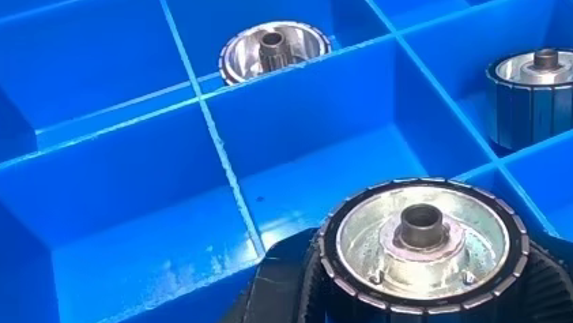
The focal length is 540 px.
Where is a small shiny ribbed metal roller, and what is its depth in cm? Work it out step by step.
Pixel: (422, 254)
Opposite edges: (327, 296), (522, 273)
Size in the image = √((522 - 327)² + (296 - 273)²) = 196 px
Physical size ≈ 3.1 cm
Distance = focal length · physical size / size in the image = 540 · 3.1 / 196 = 8.5 cm
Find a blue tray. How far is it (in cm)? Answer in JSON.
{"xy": [128, 188], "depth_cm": 14.7}
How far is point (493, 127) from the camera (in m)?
0.164
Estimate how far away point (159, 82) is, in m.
0.183
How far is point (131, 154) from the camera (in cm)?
13.9
